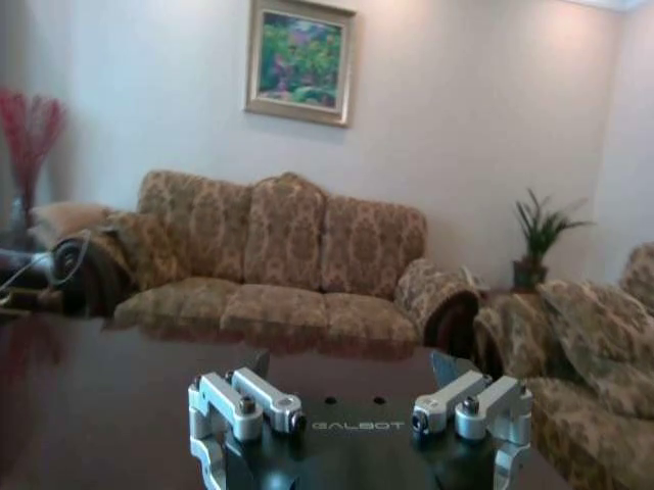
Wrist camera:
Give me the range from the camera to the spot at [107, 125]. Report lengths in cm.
about 247.8 cm
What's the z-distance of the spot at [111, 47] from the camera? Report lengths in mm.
about 2429 mm
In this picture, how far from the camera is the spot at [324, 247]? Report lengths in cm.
about 238.3 cm
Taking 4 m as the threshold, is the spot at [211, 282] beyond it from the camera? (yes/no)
no
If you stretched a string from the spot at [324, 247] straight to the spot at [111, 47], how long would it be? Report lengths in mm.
about 1915 mm
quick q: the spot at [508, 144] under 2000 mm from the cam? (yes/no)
no
